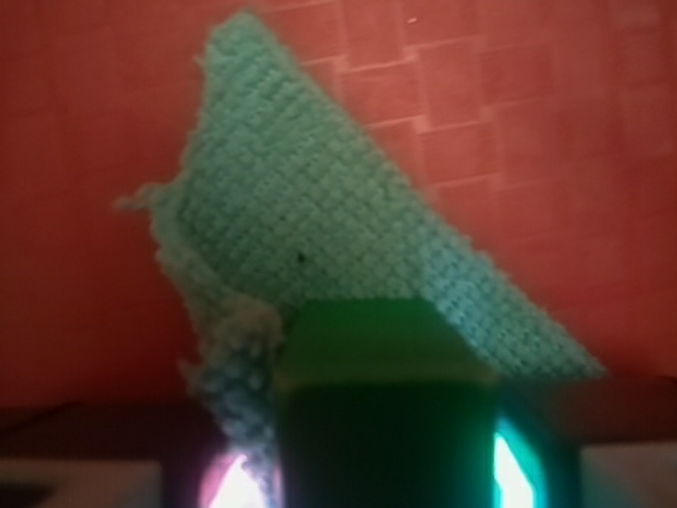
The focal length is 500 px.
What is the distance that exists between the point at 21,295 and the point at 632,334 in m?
0.08

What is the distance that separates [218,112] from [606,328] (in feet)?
0.19

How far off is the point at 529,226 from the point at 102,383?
0.06 metres

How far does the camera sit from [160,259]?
0.06 meters

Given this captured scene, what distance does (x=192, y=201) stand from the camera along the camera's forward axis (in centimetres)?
6.1

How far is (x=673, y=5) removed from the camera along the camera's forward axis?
2.35 inches

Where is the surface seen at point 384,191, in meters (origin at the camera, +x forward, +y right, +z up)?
(0.061, 0.006, 0.008)

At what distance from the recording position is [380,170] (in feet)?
0.20

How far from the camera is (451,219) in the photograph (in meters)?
0.06

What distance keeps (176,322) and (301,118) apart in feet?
0.10

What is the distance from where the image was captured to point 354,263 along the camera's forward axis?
60 millimetres

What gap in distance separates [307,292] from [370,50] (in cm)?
3.0

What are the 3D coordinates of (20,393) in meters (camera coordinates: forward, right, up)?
(0.063, -0.041, -0.018)

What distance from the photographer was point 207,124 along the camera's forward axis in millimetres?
60

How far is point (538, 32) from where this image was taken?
60mm

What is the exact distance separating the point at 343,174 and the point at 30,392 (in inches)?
1.91

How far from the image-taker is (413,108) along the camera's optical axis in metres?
0.06

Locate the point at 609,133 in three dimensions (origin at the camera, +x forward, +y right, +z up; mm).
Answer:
(62, 35, 15)
